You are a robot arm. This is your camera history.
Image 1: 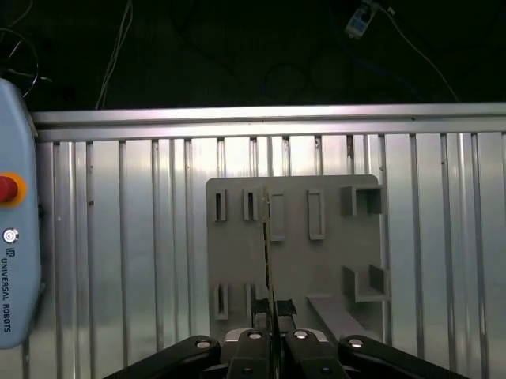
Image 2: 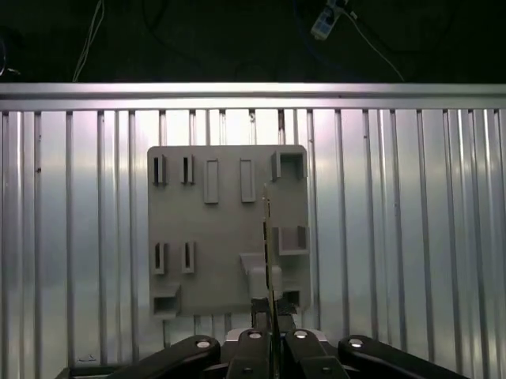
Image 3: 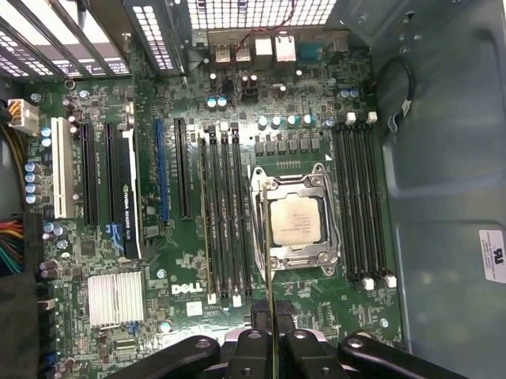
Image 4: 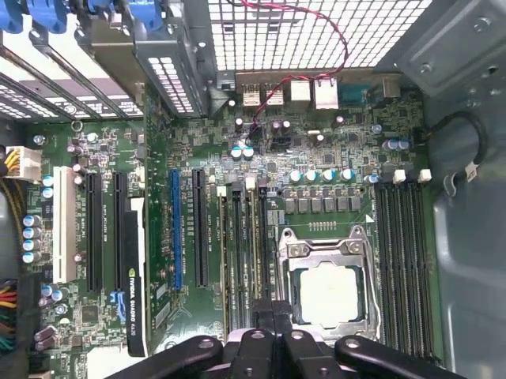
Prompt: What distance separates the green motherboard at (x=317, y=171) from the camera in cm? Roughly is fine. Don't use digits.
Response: twenty-five centimetres

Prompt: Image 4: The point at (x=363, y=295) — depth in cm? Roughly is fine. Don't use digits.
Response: twenty-four centimetres

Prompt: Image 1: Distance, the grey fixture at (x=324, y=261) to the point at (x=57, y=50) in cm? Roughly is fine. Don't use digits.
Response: one hundred thirty-four centimetres

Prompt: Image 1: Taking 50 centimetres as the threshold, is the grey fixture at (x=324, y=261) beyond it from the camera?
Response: no

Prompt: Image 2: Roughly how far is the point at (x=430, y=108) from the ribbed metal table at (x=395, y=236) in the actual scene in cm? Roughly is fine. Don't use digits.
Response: nineteen centimetres

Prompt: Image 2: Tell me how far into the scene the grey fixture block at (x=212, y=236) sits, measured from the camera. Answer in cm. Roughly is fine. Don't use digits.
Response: forty centimetres

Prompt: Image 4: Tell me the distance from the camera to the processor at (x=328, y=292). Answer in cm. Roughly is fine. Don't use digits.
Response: twenty-four centimetres

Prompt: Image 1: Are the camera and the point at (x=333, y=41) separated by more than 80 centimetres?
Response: yes

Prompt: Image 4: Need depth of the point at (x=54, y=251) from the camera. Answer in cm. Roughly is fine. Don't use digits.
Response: twenty-three centimetres

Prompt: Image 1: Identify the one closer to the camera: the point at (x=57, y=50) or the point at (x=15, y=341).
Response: the point at (x=15, y=341)

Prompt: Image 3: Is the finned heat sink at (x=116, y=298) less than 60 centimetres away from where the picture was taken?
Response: yes

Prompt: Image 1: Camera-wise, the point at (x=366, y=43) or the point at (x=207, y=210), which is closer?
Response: the point at (x=207, y=210)

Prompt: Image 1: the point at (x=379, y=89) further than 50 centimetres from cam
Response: yes

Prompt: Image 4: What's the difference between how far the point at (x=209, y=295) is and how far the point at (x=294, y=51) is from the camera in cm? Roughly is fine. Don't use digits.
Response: four centimetres

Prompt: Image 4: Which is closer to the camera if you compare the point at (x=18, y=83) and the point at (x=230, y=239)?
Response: the point at (x=18, y=83)

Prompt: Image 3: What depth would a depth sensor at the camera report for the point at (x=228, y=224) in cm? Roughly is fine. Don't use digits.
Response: twenty-eight centimetres

